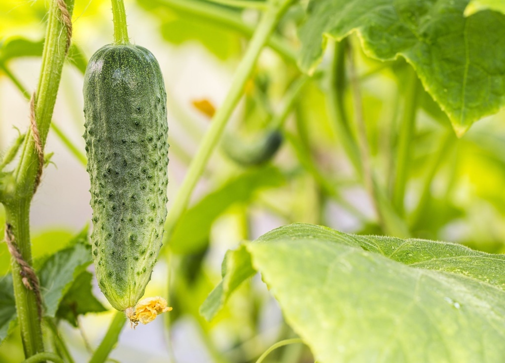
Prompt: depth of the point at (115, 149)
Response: 317 mm.

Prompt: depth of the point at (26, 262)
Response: 340 mm.

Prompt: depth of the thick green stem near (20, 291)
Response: 342 mm.

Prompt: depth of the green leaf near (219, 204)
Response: 554 mm.

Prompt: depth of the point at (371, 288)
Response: 280 mm.

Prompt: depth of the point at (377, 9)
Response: 395 mm.

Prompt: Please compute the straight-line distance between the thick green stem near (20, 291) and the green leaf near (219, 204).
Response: 224 mm.

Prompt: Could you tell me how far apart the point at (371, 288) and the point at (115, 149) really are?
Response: 106 mm.

